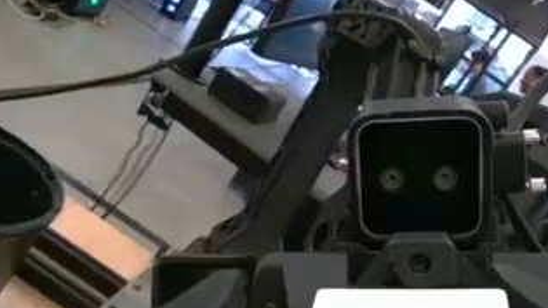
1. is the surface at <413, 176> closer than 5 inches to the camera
No
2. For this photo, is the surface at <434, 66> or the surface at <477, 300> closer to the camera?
The surface at <477, 300>
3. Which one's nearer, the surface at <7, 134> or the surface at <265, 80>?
The surface at <7, 134>
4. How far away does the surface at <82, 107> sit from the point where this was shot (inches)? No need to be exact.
Approx. 128 inches
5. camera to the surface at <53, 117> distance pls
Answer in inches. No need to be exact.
Approx. 117 inches
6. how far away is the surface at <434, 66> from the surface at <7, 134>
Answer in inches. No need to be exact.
Approx. 15 inches
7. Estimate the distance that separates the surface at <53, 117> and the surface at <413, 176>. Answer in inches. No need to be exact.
Approx. 119 inches
